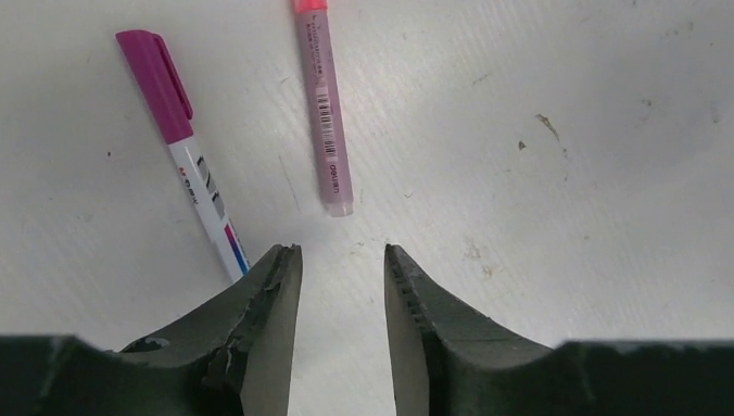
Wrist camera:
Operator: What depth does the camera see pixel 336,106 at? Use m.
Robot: It's 0.191 m away.
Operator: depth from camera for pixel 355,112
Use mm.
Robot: About 194 mm.
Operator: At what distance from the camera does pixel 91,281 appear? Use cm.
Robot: Its depth is about 17.8 cm.
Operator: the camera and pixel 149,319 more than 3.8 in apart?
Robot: Yep
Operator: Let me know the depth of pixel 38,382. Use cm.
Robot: Close to 3.4 cm.
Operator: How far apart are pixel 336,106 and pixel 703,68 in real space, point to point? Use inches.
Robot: Close to 7.4 in.
